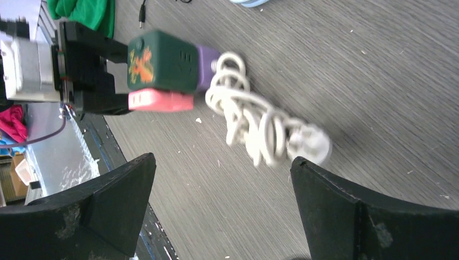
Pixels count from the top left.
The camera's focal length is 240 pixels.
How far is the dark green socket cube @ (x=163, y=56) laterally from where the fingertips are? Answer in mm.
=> left: 59 mm
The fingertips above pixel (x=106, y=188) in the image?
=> yes
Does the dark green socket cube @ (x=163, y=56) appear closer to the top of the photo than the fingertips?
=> yes
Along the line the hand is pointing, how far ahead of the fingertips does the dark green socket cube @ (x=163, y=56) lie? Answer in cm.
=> 12.5 cm
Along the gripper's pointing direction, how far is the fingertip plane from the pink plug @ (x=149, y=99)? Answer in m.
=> 0.101 m
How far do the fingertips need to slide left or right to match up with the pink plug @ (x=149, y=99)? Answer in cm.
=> left: 7.7 cm
